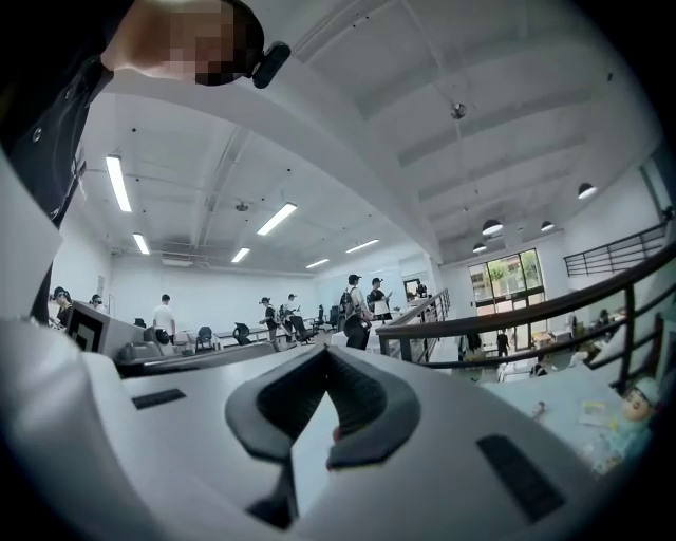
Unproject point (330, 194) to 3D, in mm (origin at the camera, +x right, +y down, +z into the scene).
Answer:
(-71, -1830, 3676)

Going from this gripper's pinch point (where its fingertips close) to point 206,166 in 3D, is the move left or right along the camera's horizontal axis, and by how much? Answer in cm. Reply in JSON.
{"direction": "left", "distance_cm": 199.4}

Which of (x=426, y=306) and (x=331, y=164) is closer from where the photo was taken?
(x=331, y=164)

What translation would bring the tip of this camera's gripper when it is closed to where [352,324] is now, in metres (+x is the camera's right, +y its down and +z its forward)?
(0.166, 0.399, 1.167)

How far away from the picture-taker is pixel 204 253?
447.6 cm

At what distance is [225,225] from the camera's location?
12.895 feet

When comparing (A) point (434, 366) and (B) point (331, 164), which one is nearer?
(A) point (434, 366)

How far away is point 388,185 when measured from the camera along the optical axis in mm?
1604

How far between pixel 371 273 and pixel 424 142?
4.606 meters

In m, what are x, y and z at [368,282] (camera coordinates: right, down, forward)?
(1.369, 0.491, 6.140)

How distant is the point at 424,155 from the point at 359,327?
350.9cm

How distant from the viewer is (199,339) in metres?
3.859

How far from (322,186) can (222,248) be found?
163.18 inches

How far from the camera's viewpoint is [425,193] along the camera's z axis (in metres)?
3.832

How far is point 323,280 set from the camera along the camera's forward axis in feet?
23.706

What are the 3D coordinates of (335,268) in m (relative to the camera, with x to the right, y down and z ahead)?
(0.101, -0.052, 6.959)

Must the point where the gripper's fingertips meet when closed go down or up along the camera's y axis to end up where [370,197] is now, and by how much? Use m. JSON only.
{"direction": "up", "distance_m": 0.793}

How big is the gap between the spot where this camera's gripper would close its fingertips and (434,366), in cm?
99.9

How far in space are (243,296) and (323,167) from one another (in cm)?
572.6

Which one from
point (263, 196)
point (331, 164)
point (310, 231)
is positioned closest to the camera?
point (331, 164)

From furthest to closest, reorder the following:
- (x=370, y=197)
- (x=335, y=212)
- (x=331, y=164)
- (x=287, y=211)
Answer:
(x=335, y=212) → (x=287, y=211) → (x=370, y=197) → (x=331, y=164)

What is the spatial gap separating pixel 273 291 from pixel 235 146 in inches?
206.94

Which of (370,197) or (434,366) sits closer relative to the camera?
(434,366)

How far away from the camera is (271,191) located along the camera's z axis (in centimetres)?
319.4

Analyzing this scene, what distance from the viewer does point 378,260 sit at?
607.0cm

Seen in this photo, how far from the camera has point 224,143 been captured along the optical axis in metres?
1.624

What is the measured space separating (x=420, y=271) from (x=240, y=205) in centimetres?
581.6
